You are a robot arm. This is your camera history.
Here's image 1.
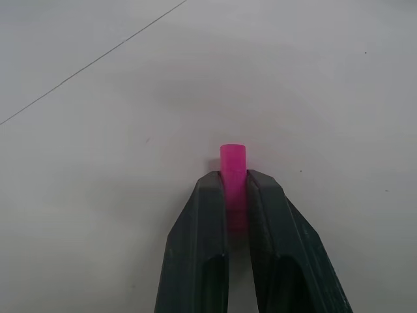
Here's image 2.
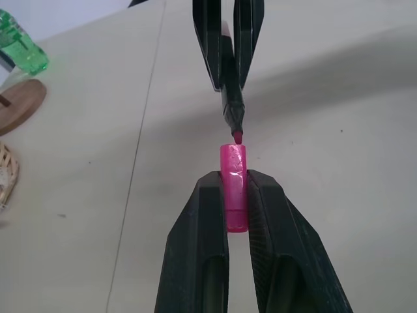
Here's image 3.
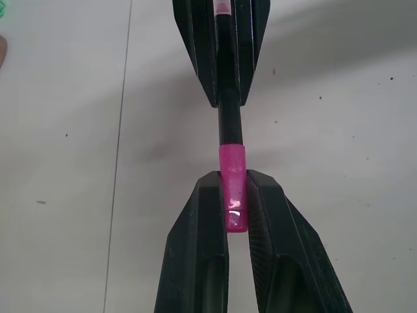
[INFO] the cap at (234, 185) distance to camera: 9.3 centimeters
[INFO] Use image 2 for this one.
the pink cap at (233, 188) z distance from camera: 9.4 centimeters
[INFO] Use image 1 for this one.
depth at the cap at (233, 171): 9.0 centimeters
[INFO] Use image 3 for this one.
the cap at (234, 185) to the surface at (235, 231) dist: 1.6 centimeters
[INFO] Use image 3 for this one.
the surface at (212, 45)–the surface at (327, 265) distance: 8.7 centimeters
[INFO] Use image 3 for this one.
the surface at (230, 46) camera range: 10.7 centimeters
